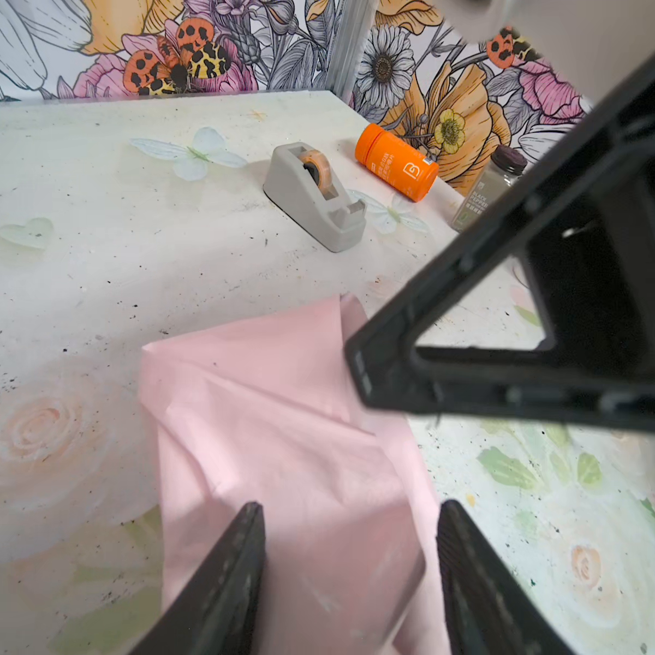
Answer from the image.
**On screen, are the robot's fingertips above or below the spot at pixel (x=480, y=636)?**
above

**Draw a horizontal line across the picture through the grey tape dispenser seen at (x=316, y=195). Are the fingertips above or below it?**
below

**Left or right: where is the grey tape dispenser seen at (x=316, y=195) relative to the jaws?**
left

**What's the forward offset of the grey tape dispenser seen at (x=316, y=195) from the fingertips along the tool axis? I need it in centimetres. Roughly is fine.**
about 33 cm

